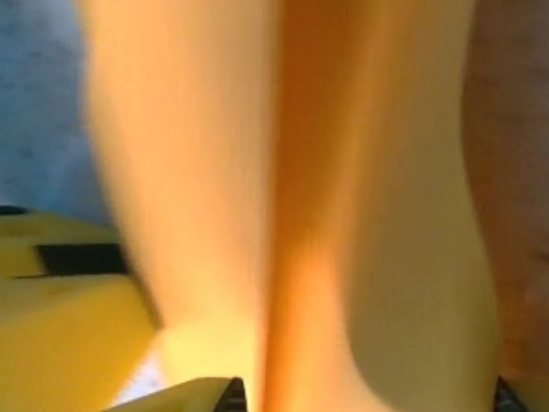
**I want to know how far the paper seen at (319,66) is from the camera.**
90 mm or so.

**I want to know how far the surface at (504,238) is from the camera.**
86 mm or so.

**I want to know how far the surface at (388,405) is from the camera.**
103 mm or so.

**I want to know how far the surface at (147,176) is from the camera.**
132 mm or so.

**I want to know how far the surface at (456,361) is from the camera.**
93 mm or so.

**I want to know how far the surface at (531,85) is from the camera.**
74 mm or so.

